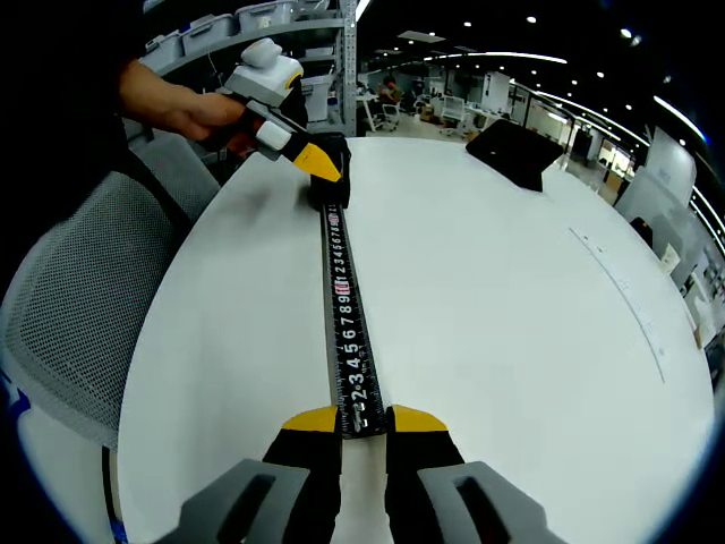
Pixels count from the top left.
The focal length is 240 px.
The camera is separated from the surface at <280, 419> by 118 mm.
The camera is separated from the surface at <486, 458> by 103 mm.
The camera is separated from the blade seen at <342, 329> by 146 mm.
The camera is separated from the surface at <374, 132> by 3083 mm.
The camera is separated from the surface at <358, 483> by 96 mm.
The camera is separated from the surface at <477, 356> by 149 mm.
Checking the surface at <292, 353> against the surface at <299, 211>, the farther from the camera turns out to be the surface at <299, 211>.
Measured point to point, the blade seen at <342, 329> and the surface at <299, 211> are 173 mm apart.
